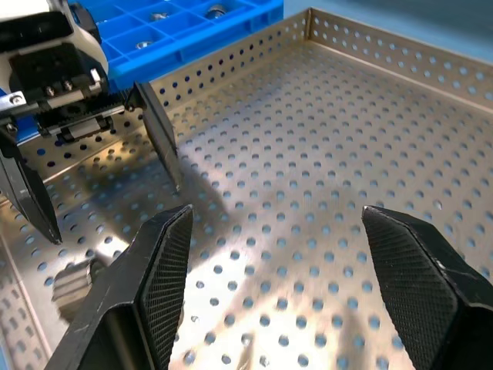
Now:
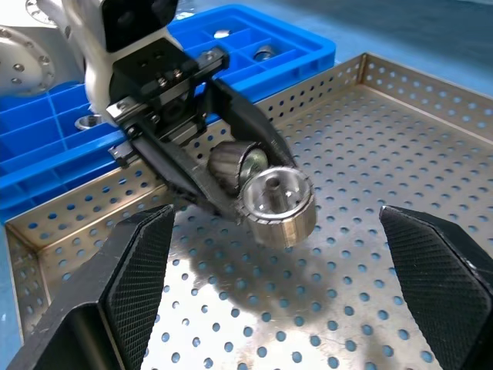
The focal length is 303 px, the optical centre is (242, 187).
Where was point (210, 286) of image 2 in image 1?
hidden
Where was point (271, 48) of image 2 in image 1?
[222, 6]
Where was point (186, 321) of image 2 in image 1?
hidden
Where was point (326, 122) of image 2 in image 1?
[278, 77]
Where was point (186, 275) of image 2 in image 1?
hidden
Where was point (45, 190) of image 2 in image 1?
hidden
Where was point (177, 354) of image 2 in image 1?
hidden
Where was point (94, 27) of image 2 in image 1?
out of view
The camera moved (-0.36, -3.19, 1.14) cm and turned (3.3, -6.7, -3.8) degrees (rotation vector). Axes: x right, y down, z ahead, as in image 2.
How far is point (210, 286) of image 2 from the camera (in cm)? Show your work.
In image 1: hidden, so can't triangulate
Estimated depth ≈ 20.9 cm
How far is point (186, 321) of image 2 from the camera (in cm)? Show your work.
In image 1: hidden, so can't triangulate
Estimated depth ≈ 19.5 cm
